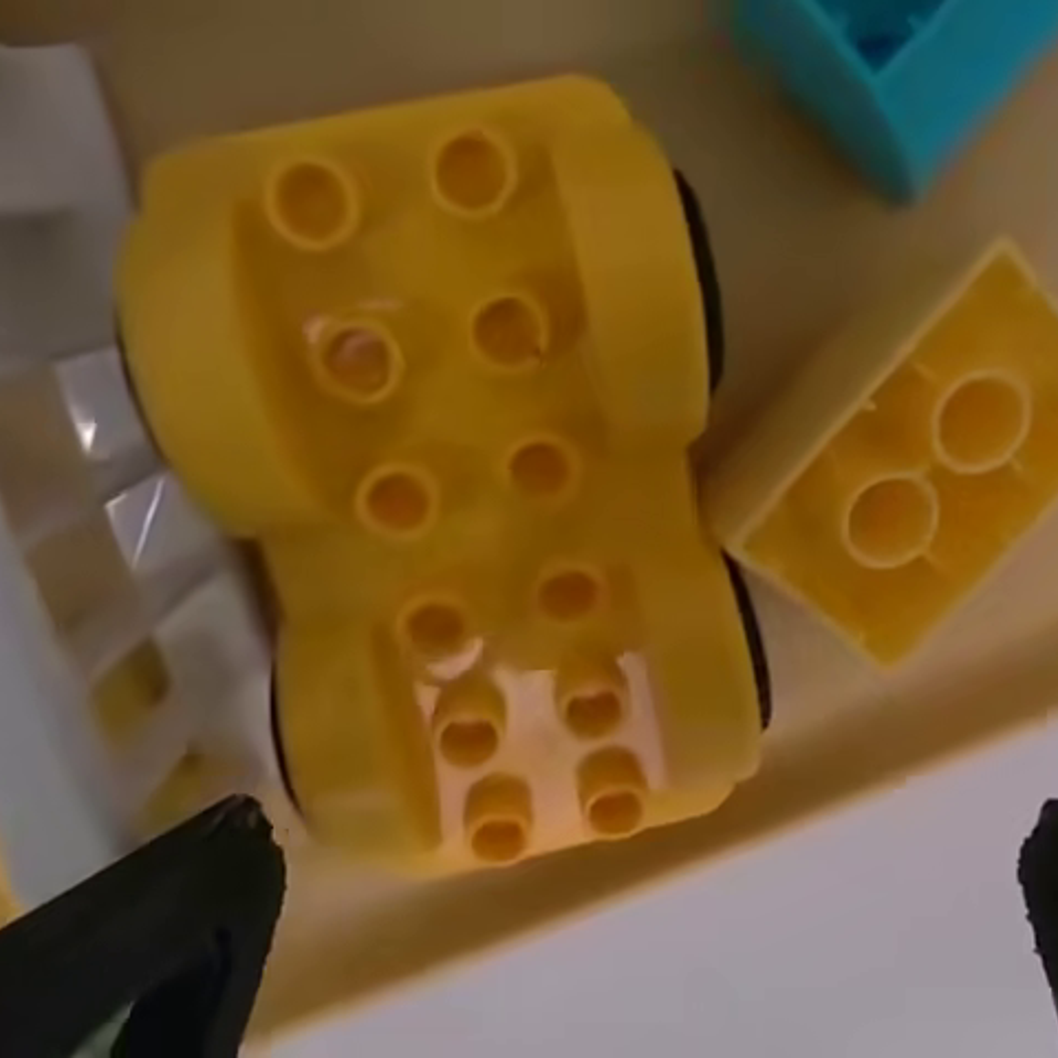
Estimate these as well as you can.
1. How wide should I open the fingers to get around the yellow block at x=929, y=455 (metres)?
Approximately 0.047 m.
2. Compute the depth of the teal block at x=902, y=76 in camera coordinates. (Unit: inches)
Somewhere near 3.6 in.
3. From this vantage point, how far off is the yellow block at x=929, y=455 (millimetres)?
Estimated at 106 mm.
